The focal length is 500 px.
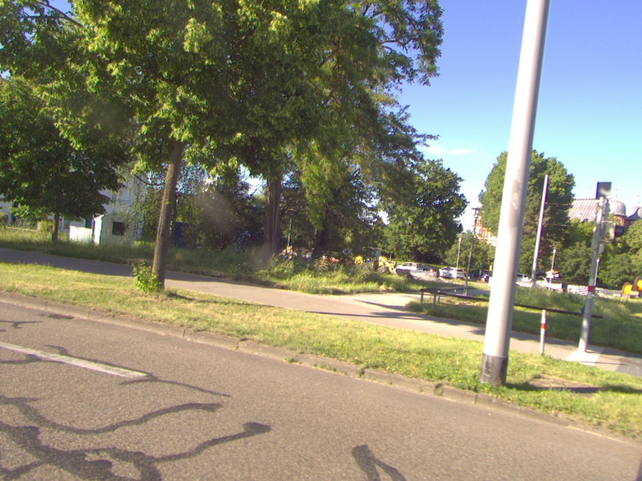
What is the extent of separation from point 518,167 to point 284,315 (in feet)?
19.4

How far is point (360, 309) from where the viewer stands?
1420 centimetres

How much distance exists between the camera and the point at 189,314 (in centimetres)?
918

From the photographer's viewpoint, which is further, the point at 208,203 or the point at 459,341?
the point at 208,203

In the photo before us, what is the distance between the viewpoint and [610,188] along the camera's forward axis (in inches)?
452

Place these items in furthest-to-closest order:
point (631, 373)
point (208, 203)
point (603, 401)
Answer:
point (208, 203) > point (631, 373) > point (603, 401)

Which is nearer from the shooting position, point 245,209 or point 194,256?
point 194,256

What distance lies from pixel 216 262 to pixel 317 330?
1138cm

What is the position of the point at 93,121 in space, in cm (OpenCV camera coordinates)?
(-506, -253, 1114)

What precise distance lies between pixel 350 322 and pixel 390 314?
11.2ft

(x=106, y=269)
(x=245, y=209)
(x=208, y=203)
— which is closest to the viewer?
(x=106, y=269)

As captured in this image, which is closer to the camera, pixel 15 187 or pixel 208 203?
pixel 15 187

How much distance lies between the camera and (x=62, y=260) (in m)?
17.6

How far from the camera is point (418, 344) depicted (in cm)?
864

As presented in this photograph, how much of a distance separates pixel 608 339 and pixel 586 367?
573cm

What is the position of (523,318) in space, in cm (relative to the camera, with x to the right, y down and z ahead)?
(626, 231, 1521)

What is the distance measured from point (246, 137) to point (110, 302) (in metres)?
3.91

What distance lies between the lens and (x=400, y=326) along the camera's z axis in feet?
39.8

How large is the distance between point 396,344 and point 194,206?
18979 millimetres

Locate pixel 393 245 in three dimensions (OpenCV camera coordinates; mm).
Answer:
(8714, 619, 59729)

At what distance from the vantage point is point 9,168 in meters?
19.8

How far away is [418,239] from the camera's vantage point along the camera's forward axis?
7064 centimetres

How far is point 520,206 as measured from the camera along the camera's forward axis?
6531mm
